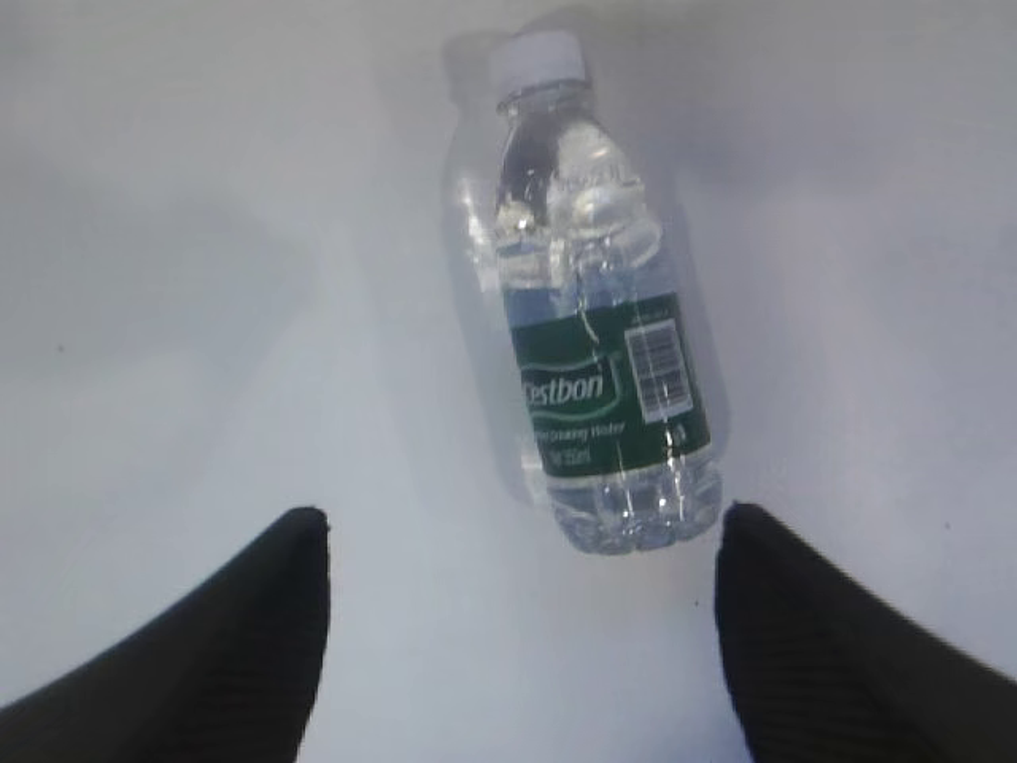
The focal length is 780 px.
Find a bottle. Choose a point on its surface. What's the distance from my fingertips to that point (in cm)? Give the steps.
Where the fingertips would meet: pixel (523, 561), depth ≈ 12.0 cm
Bottle: pixel (588, 274), depth ≈ 26.3 cm
Ahead = object depth - fingertip depth = 26.3 - 12.0 = 14.3 cm
Right of the fingertips ≈ 2.5 cm
Down from the fingertips ≈ -5.9 cm
Distance = sqrt(ahead^2 + right^2 + down^2) = sqrt(14.3^2 + 2.5^2 + (-5.9)^2) = 15.7 cm
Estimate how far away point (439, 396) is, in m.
0.314
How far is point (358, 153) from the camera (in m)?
0.307
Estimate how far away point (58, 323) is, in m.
0.311
